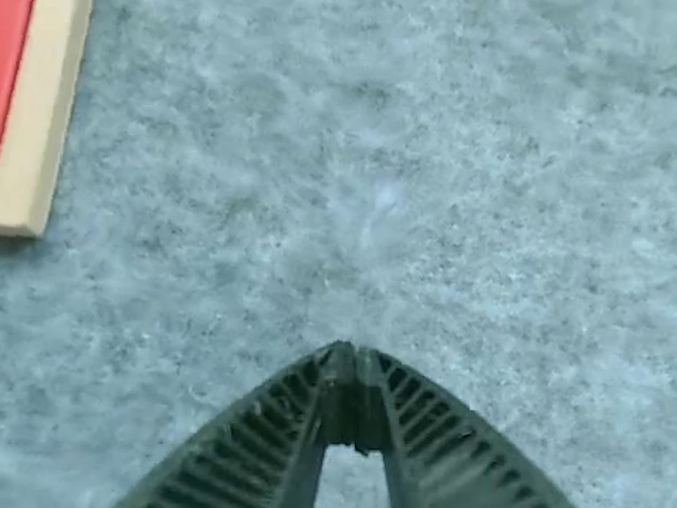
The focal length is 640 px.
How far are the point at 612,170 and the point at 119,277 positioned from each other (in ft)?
0.41

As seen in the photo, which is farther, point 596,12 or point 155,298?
point 596,12

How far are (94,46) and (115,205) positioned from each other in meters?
0.04

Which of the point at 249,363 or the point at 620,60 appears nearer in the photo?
the point at 249,363

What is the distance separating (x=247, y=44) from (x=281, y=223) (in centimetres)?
4.9

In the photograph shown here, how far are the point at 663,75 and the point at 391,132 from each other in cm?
7.9

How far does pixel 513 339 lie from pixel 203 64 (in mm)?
103

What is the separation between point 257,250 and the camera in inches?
6.04

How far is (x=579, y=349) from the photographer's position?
151 millimetres

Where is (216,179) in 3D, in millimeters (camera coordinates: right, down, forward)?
(-29, -18, 158)

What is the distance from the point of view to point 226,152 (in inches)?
6.28

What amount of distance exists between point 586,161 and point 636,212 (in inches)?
0.72

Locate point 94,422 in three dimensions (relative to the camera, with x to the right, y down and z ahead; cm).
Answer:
(-5.2, 3.6, 14.3)

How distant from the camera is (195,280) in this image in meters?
0.15

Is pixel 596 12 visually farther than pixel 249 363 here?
Yes

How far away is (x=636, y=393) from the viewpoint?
0.15 m

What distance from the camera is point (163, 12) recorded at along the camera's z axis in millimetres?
169

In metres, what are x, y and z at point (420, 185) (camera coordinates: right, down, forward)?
(0.021, -0.017, 0.159)

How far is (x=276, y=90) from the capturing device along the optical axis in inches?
6.45

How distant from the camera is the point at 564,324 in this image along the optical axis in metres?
0.15

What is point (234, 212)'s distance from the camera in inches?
6.13
